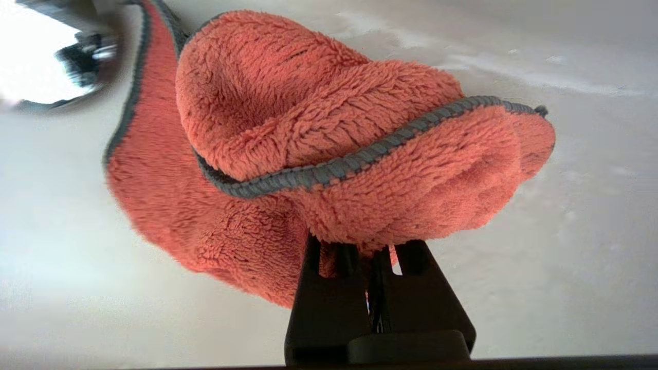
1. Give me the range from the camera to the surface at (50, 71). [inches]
The depth is 6.1 inches.
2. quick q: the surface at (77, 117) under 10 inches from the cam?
yes
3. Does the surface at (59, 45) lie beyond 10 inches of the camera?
no
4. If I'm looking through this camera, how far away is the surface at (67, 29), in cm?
Its depth is about 15.0 centimetres.
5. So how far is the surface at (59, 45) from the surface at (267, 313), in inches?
approx 7.4 inches
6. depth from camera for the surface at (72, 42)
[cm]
15.3 centimetres, roughly.
